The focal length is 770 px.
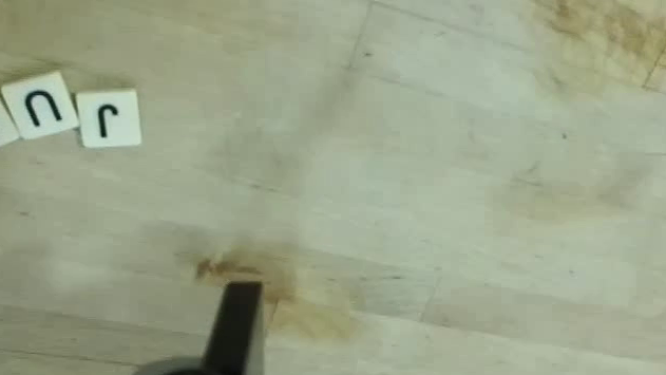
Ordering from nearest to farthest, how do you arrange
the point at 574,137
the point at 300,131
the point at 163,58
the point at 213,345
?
the point at 213,345 < the point at 163,58 < the point at 300,131 < the point at 574,137

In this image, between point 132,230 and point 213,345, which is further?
point 132,230

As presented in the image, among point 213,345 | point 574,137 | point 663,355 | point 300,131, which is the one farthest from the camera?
point 663,355

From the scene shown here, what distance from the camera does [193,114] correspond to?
0.258m

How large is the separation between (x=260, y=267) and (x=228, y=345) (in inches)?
6.41

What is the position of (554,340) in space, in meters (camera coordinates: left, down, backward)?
(-0.097, 0.067, -0.337)

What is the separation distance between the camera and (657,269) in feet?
1.082

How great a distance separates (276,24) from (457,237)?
0.111 m

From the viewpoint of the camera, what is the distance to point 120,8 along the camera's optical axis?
238 mm

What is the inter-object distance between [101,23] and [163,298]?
0.341 ft

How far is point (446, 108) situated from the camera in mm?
276

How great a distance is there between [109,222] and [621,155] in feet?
0.631

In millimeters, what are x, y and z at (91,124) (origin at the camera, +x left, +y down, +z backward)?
(78, -20, -249)

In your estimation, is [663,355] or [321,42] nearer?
[321,42]

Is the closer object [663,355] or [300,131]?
[300,131]

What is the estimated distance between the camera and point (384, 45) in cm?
26.1

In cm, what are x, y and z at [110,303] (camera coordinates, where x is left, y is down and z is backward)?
(8.3, 4.3, -28.4)

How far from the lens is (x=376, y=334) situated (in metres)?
0.316

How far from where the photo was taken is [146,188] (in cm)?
26.7

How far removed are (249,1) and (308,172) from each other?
6.3cm

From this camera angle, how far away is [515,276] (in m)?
0.316

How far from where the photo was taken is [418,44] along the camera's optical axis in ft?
0.861

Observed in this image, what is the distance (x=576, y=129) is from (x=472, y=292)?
0.252ft
